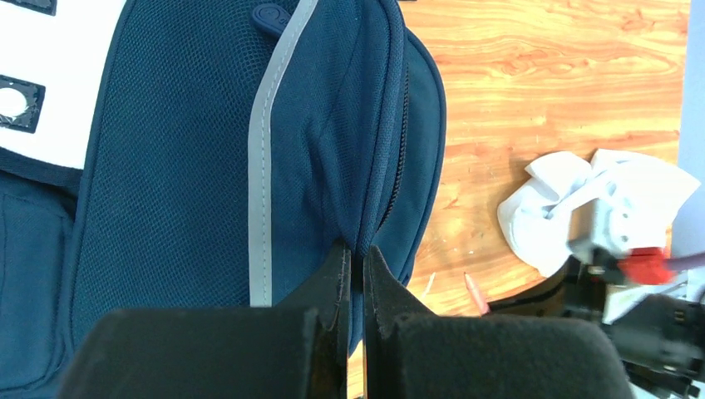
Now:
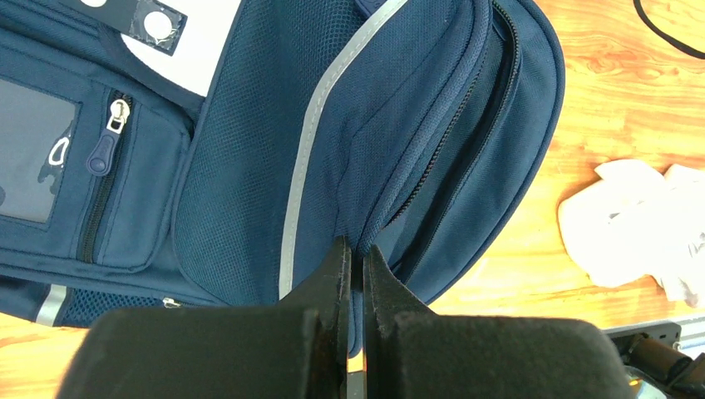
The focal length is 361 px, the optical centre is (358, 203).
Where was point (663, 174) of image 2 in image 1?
[590, 161]
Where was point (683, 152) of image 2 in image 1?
[605, 136]
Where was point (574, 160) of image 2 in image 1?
[505, 162]
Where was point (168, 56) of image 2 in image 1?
[29, 133]
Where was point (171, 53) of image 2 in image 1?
[32, 130]
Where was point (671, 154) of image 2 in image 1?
[594, 140]
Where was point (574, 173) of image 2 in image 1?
[506, 174]
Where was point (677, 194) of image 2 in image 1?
[604, 178]
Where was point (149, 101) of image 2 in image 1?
[13, 189]
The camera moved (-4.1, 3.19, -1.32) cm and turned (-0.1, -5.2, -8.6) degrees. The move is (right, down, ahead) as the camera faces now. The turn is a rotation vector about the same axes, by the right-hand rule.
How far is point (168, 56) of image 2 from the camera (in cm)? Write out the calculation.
Match in image 1: (29, 133)
Lens distortion: small
With the camera's turn undone = (29, 133) rotated by (0.1, 5.2, 8.6) degrees = (97, 95)
Parallax in x = 97 - 168 = -71 px
Pixels from centre = 97 - 358 = -261 px
Depth = (focal length * move right - pixels from centre * move ahead) / parallax = (361 * (-4.1) - (-261) * (-1.32)) / (-71) = (-1480.1 - 344.52) / (-71) = -1824.62 / (-71) = 25.7 cm
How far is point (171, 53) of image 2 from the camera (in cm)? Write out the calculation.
Match in image 1: (32, 130)
Lens distortion: small
With the camera's turn undone = (32, 130) rotated by (0.1, 5.2, 8.6) degrees = (100, 92)
Parallax in x = 100 - 171 = -71 px
Pixels from centre = 100 - 358 = -258 px
Depth = (focal length * move right - pixels from centre * move ahead) / parallax = (361 * (-4.1) - (-258) * (-1.32)) / (-71) = (-1480.1 - 340.56) / (-71) = -1820.66 / (-71) = 25.6 cm
